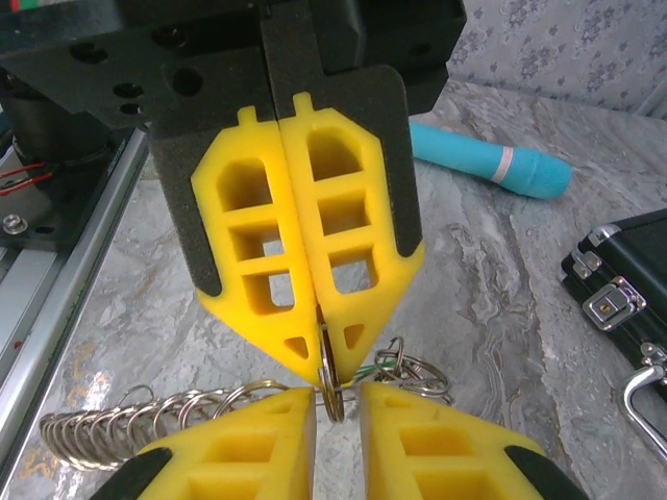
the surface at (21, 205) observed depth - 27.9 cm
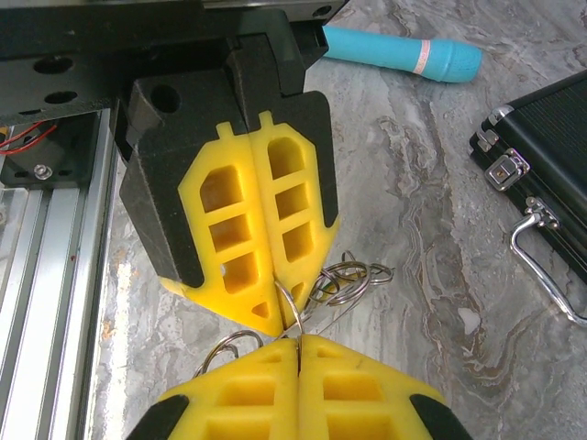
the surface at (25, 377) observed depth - 24.4 cm
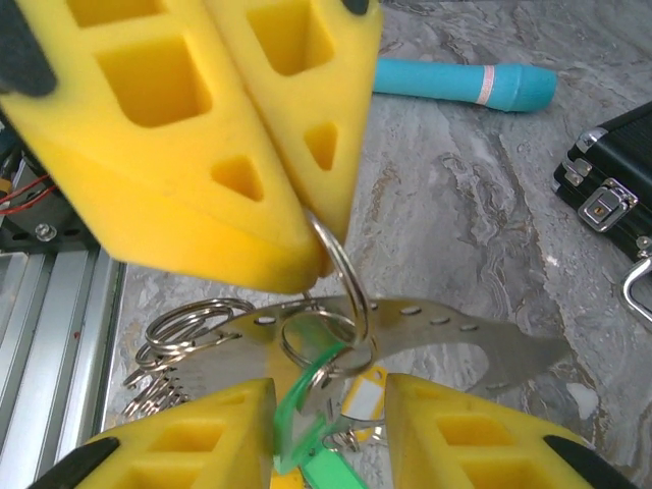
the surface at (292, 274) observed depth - 5.3 cm
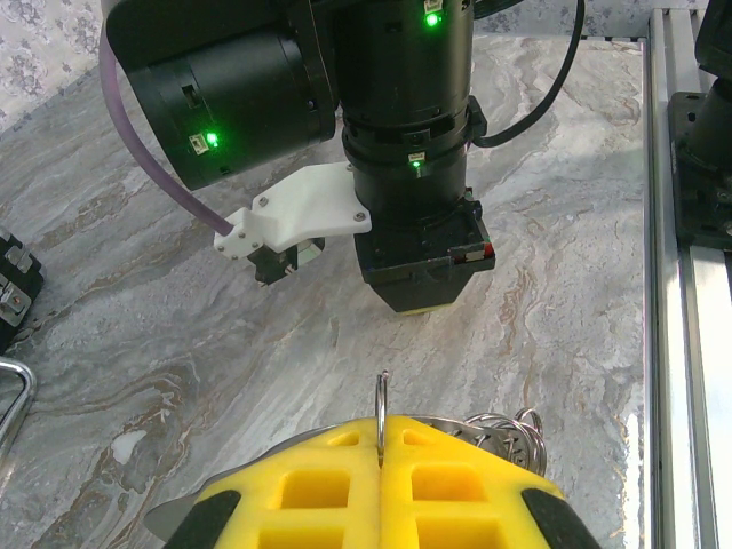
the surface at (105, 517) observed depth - 25.2 cm
